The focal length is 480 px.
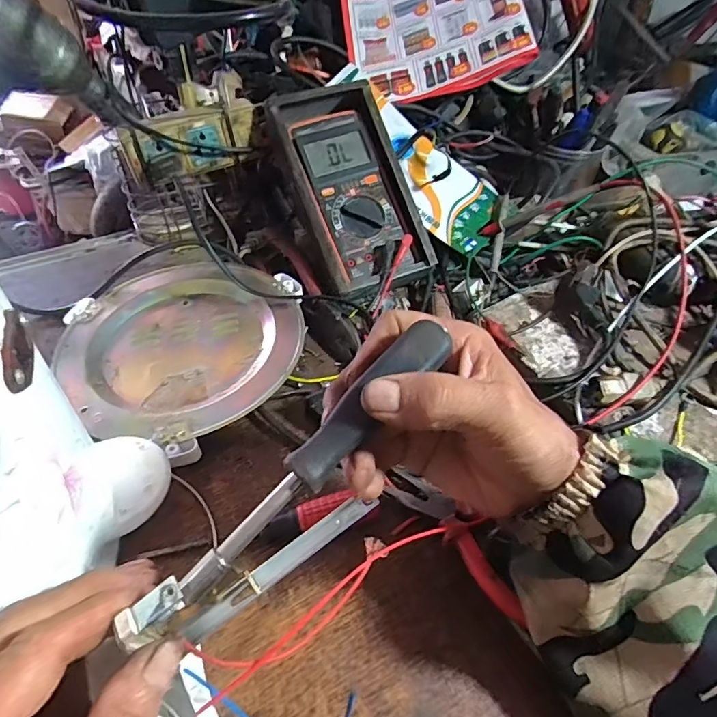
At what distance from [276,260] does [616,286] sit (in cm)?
33.9

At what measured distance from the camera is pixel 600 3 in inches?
25.27

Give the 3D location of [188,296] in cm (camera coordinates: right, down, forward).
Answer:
(-16.7, -6.1, 46.6)

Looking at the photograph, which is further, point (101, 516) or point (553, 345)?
point (553, 345)

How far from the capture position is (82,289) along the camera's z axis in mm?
499

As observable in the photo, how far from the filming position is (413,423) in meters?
0.203

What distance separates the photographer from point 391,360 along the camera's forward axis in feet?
0.723

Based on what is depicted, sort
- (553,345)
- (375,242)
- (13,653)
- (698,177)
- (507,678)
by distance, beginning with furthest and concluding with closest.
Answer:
1. (698,177)
2. (375,242)
3. (553,345)
4. (507,678)
5. (13,653)

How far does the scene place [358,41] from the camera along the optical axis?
615 millimetres

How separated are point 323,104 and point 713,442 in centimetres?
46.2

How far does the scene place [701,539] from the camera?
8.73 inches

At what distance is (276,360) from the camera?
39.9 cm

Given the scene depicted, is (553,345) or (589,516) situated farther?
(553,345)

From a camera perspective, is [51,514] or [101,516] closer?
[51,514]

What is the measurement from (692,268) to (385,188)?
1.011ft

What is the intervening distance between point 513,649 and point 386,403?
186mm

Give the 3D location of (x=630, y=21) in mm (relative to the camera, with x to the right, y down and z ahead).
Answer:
(373, -462, 653)

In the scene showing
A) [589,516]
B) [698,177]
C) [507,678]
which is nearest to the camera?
[589,516]

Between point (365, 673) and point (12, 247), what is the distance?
7.018ft

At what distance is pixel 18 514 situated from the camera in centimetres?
20.7

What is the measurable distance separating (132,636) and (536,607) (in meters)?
0.188

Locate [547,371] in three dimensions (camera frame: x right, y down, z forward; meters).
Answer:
(0.160, 0.011, 0.402)

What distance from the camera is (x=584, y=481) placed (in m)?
0.224
